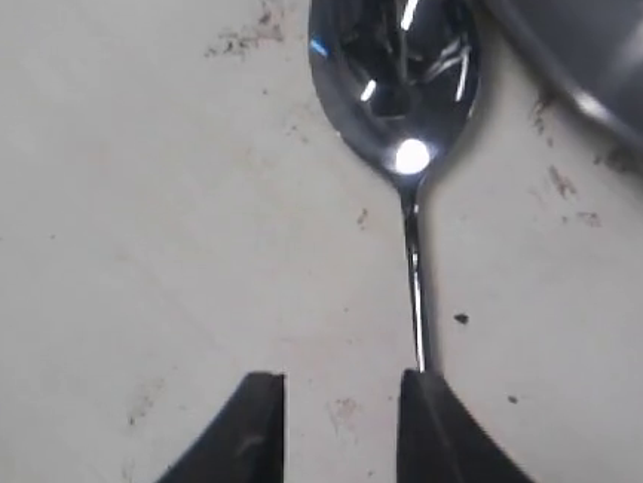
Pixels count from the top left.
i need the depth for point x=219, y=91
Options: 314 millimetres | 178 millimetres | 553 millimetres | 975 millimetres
178 millimetres
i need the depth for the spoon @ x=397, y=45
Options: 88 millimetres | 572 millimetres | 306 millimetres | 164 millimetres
164 millimetres
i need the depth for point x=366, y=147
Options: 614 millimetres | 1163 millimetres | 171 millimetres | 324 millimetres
171 millimetres
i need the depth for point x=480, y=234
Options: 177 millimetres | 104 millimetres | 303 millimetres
177 millimetres
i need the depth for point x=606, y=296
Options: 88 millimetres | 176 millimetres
176 millimetres
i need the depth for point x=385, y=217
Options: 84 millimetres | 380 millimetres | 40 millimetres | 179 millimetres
179 millimetres
